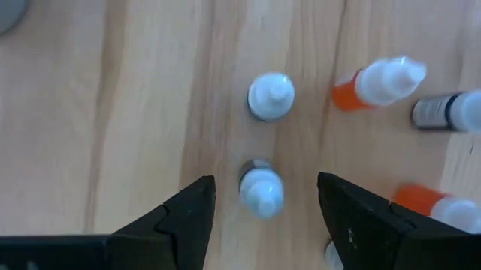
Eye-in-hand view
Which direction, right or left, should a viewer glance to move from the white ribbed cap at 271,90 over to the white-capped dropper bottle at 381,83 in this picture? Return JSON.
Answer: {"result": "right"}
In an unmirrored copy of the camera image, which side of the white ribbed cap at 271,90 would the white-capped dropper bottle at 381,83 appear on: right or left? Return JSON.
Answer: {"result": "right"}
